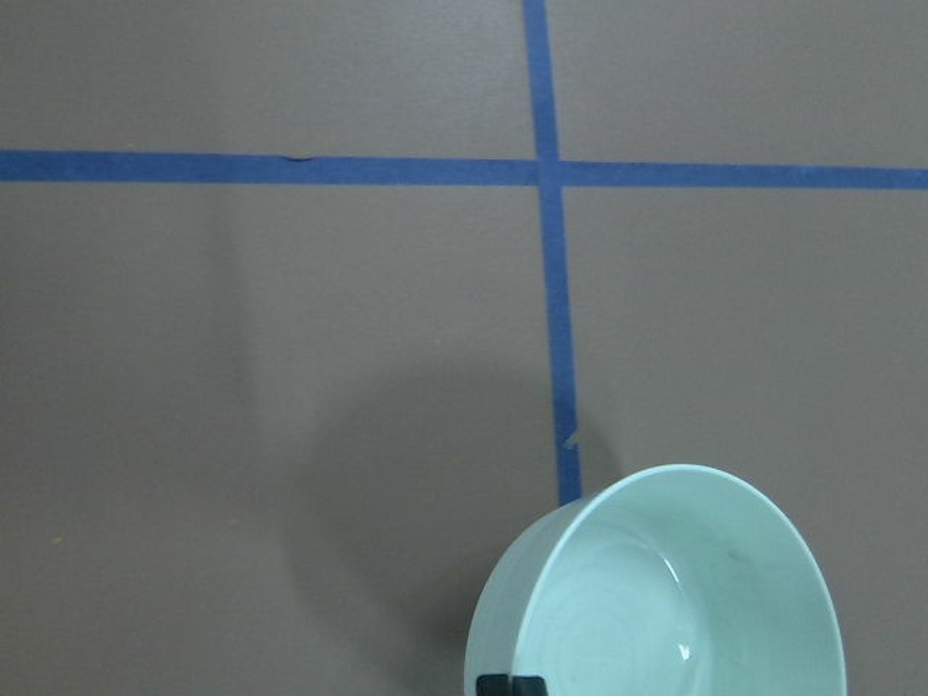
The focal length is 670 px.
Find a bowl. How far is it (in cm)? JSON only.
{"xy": [672, 583], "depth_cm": 23.9}
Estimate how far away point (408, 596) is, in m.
0.239
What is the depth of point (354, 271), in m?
0.238
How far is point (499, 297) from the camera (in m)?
0.253
